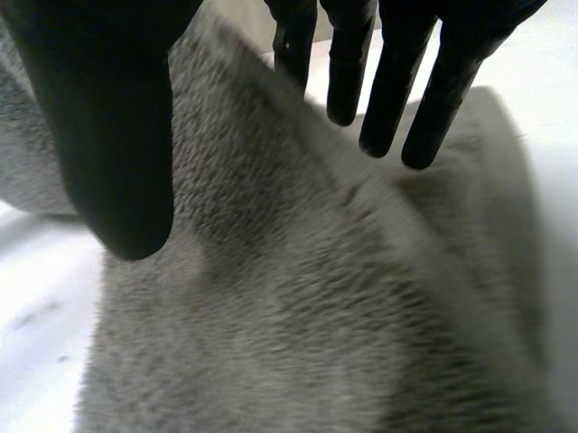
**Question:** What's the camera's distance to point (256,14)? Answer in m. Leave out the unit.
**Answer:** 0.796

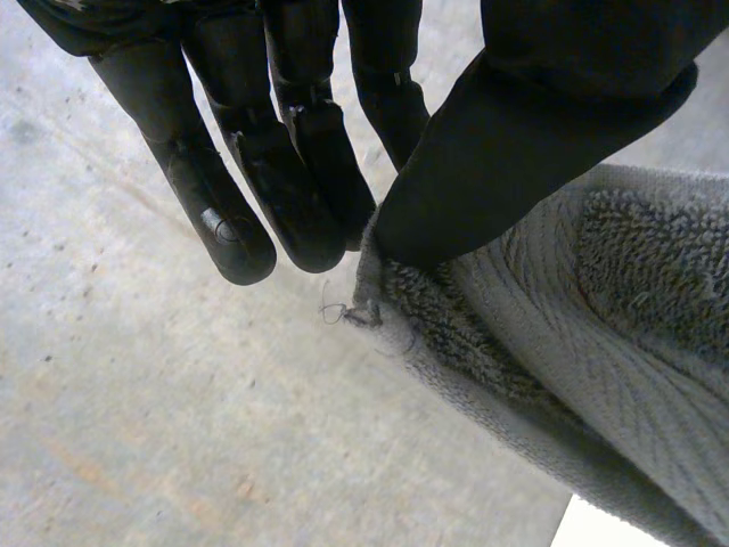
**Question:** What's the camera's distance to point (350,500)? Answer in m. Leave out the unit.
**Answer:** 0.629

